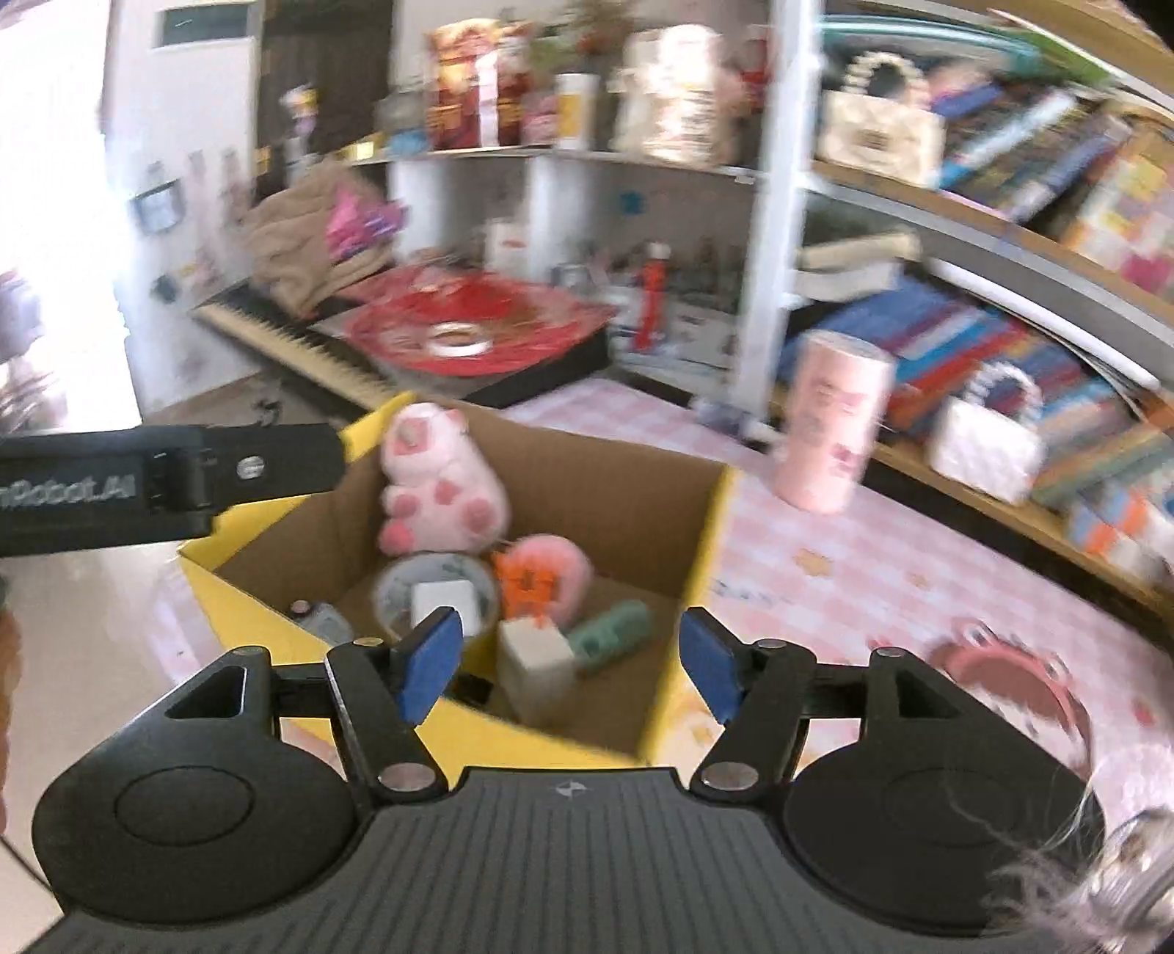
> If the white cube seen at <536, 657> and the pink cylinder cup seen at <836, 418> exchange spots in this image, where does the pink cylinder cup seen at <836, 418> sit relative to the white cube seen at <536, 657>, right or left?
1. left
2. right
1
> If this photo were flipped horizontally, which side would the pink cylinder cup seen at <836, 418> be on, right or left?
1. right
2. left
2
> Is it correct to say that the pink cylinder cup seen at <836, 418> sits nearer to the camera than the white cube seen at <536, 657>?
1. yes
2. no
2
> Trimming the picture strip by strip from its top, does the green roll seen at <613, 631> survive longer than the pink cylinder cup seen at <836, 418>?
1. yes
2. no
1
